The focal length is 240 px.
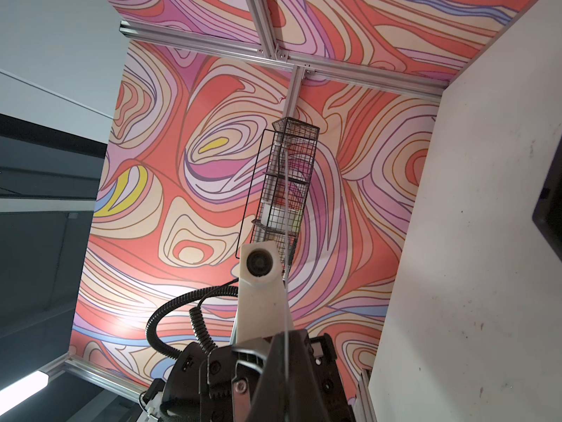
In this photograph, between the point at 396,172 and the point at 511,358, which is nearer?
the point at 511,358

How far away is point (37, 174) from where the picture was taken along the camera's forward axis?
1.902 meters

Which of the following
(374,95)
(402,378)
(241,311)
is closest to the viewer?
(241,311)

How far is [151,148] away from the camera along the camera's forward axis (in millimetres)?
728

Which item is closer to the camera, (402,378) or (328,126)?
(402,378)

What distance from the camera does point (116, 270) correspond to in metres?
0.768

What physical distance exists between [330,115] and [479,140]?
0.364m

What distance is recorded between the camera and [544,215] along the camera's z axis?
145 mm

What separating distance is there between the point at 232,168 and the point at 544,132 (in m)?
0.617

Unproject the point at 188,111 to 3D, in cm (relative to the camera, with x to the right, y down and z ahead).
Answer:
(-27.2, -27.5, 70.4)

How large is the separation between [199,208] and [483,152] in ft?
2.180

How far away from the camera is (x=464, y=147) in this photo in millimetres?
405

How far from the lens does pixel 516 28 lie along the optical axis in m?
0.344

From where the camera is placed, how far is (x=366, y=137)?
0.640 meters

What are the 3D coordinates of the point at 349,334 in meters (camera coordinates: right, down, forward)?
(0.195, 0.327, 0.664)

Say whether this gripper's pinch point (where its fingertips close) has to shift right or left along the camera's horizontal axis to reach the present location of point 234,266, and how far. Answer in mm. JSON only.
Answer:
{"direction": "left", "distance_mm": 141}

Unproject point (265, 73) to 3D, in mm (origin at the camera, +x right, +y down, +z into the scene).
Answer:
(-42, -360, 663)

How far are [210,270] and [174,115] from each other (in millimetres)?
447

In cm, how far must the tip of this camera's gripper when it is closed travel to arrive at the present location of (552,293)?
26.5

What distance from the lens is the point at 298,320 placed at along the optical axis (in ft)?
2.268

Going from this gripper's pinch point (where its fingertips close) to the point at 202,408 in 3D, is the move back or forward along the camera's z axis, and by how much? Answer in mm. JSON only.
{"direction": "forward", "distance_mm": 62}

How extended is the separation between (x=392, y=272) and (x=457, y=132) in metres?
0.361

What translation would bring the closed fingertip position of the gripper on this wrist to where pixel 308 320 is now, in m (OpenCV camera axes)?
(0.080, 0.249, 0.591)

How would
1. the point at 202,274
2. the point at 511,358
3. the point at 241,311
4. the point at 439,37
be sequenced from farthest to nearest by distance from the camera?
the point at 202,274 → the point at 439,37 → the point at 511,358 → the point at 241,311

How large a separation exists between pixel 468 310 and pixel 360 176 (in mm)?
407

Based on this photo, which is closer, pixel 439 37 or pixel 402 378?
pixel 402 378

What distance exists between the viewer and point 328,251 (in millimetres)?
670
